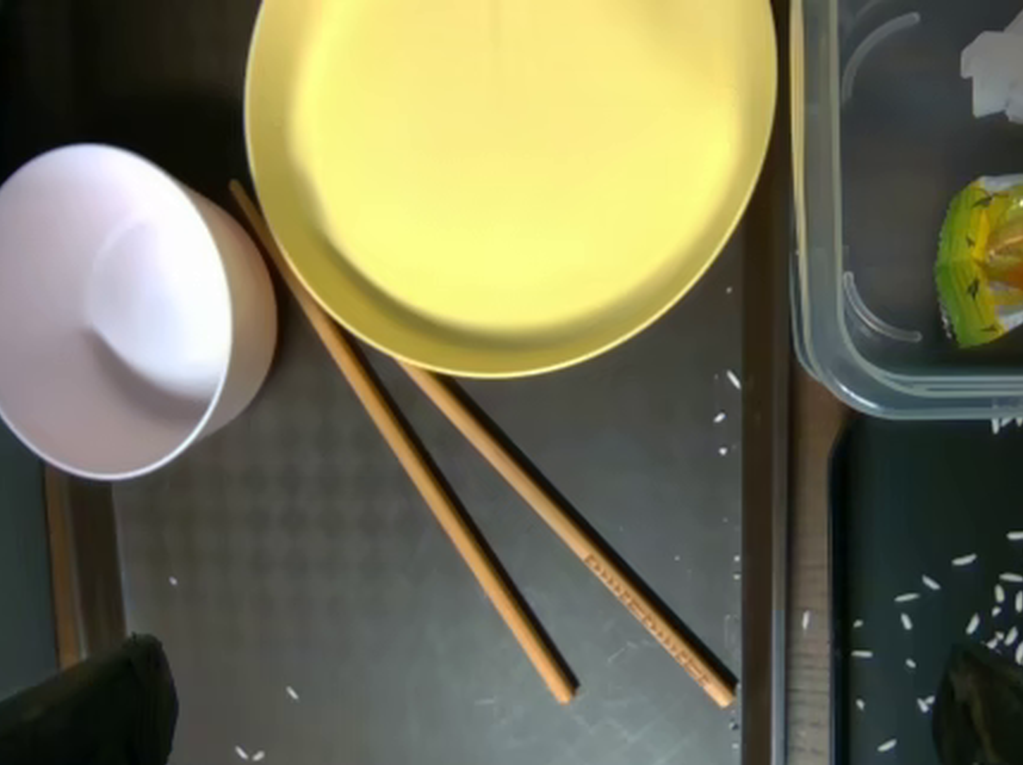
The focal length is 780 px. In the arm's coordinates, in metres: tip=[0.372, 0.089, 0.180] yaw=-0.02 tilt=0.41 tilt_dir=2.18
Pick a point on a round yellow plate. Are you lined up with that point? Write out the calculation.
Round yellow plate: at (506, 144)
Going straight down, the gripper lands at: (679, 473)
Error right in the picture ≈ -0.063 m
Error up in the picture ≈ 0.117 m
Picture right, in the arm's axes = (cos(yaw), sin(yaw)) = (cos(-0.02), sin(-0.02)) = (1.000, -0.020)
Picture up, in the arm's axes = (-sin(yaw), cos(yaw)) = (0.020, 1.000)
Move = error right * picture right + error up * picture up = -0.063 * (1.000, -0.020) + 0.117 * (0.020, 1.000) = (-0.061, 0.118) m
Goal = tip + move = (0.372, 0.089) + (-0.061, 0.118) = (0.311, 0.207) m
Distance to move = sqrt((-0.061)^2 + 0.118^2) = 0.133 m
Lined up (within 0.02 m)? 0.133 >= 0.02, so no
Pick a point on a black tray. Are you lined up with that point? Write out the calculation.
Black tray: at (320, 599)
Going straight down, the gripper lands at: (679, 473)
Error right in the picture ≈ -0.147 m
Error up in the picture ≈ -0.060 m
Picture right, in the arm's axes = (cos(yaw), sin(yaw)) = (cos(-0.02), sin(-0.02)) = (1.000, -0.020)
Picture up, in the arm's axes = (-sin(yaw), cos(yaw)) = (0.020, 1.000)
Move = error right * picture right + error up * picture up = -0.147 * (1.000, -0.020) + (-0.060) * (0.020, 1.000) = (-0.148, -0.057) m
Goal = tip + move = (0.372, 0.089) + (-0.148, -0.057) = (0.224, 0.032) m
Distance to move = sqrt((-0.148)^2 + (-0.057)^2) = 0.159 m
Lined up (within 0.02 m)? 0.159 >= 0.02, so no
